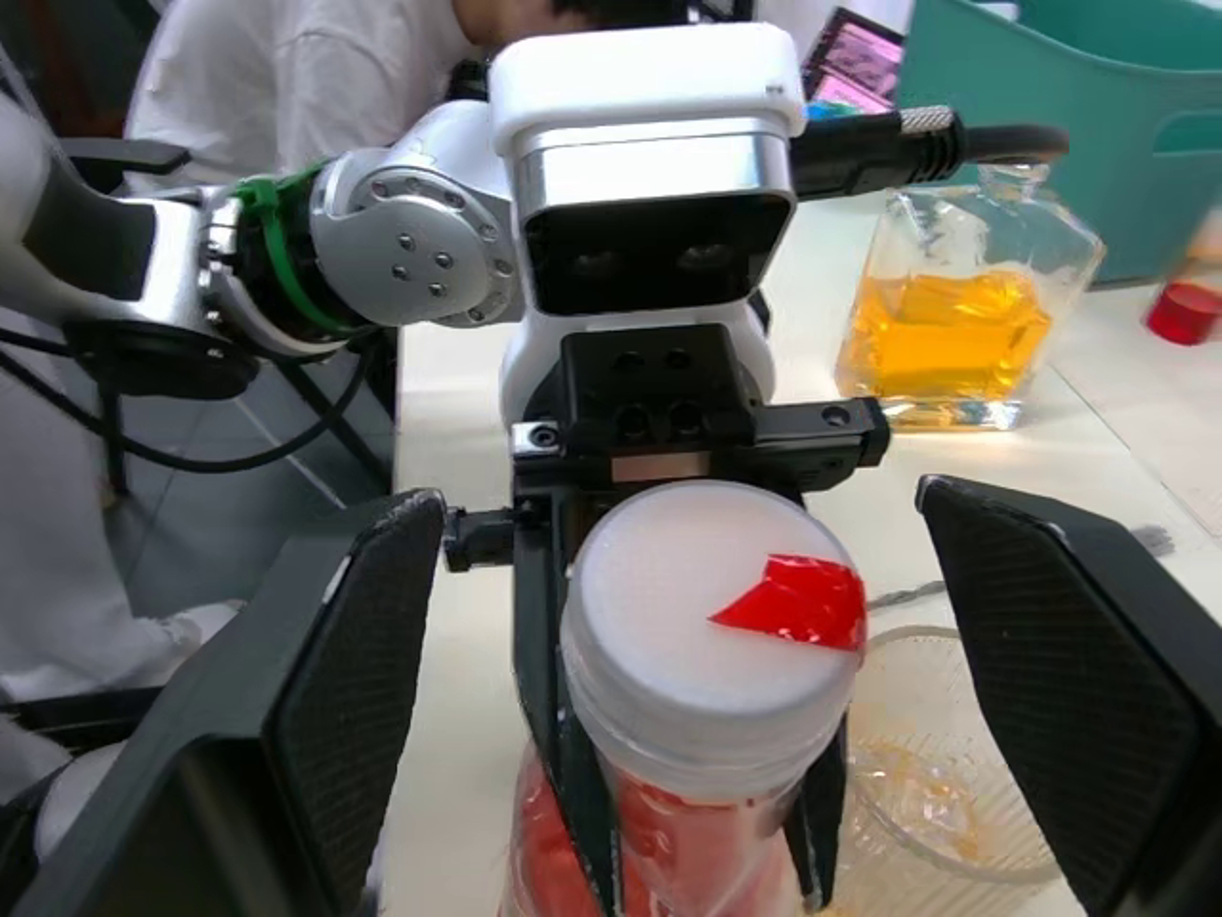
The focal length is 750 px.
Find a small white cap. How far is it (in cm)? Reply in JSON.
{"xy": [711, 711], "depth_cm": 8.1}
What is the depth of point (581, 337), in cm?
14.1
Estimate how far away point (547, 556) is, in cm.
13.5
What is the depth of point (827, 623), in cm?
8.8
